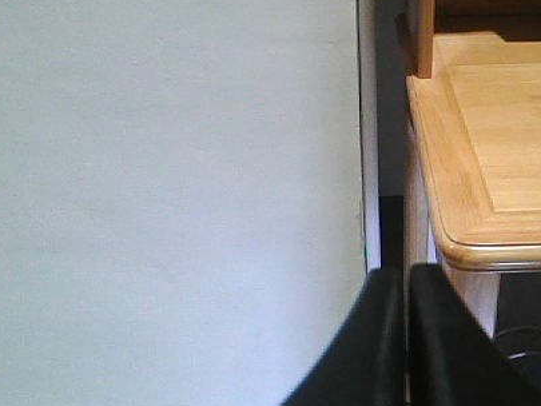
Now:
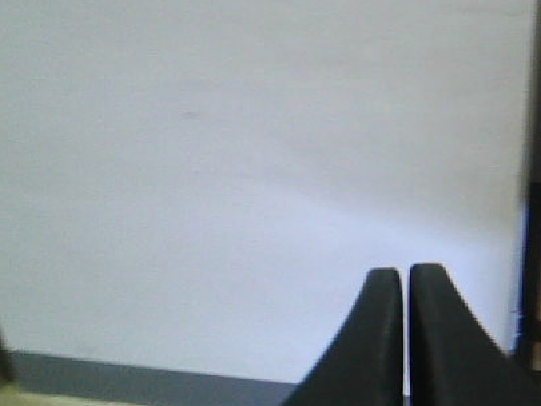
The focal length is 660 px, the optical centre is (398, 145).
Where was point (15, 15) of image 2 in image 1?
out of view
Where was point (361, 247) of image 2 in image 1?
[192, 310]
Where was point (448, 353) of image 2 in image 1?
on the gripper
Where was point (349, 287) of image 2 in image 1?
[184, 355]
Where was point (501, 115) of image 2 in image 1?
[333, 151]
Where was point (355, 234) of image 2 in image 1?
[183, 296]
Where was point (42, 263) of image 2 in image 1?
out of view
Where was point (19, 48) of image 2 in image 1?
out of view
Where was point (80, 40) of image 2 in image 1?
out of view
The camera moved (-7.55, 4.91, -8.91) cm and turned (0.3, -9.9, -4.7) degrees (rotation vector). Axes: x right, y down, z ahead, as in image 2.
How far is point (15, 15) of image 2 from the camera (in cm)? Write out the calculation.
Match in image 1: out of view, so can't triangulate
Estimated depth: about 87.0 cm
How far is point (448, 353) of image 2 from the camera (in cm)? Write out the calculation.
Match in image 1: it moves with the camera, so can't triangulate
Estimated depth: about 8.7 cm
